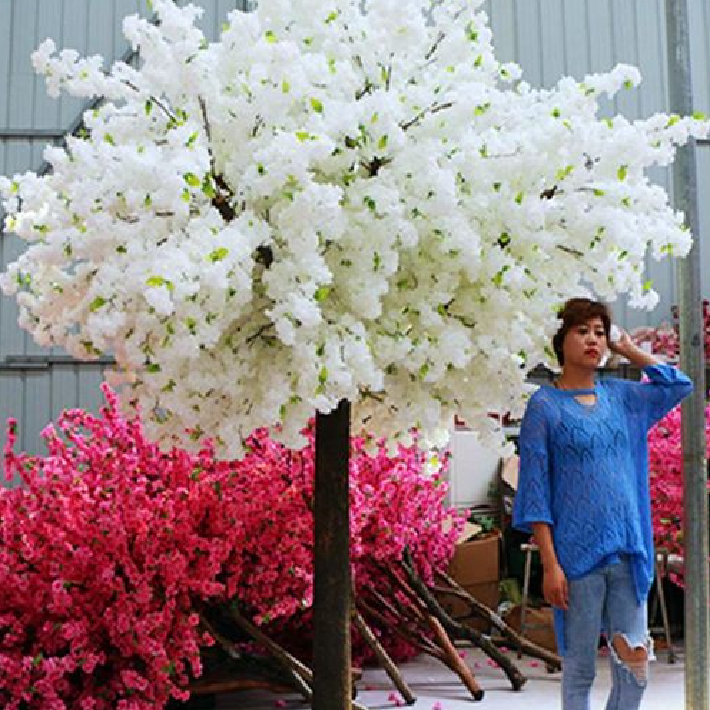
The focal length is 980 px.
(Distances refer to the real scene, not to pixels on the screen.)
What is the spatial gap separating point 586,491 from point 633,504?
0.42 feet

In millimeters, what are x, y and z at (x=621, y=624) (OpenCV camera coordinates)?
(634, 641, 2347)

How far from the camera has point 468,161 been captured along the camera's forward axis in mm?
2222

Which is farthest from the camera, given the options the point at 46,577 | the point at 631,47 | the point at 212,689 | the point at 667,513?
the point at 631,47

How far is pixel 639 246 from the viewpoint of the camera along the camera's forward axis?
2.23 m

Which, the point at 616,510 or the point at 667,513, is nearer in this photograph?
the point at 616,510

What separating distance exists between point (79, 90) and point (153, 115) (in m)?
0.19

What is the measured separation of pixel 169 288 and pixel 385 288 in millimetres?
480

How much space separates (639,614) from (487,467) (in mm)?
2994

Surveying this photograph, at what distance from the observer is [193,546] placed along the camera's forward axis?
2.85 meters

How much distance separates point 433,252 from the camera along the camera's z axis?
7.23 feet

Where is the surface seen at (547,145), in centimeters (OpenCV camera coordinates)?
(43, -47, 221)

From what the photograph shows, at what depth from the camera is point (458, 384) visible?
2.35m

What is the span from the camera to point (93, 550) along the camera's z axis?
272 cm

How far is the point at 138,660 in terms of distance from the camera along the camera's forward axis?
2858mm

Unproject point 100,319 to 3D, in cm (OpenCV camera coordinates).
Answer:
(-54, -7, 205)

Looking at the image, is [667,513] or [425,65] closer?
[425,65]

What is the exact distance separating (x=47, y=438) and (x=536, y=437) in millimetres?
1526

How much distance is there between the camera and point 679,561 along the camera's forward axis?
4535 mm

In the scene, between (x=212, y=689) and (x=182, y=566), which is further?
(x=212, y=689)

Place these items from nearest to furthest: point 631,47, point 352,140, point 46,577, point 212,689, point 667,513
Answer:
point 352,140, point 46,577, point 212,689, point 667,513, point 631,47

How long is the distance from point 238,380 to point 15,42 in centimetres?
567

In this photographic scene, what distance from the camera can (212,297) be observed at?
2.00 metres
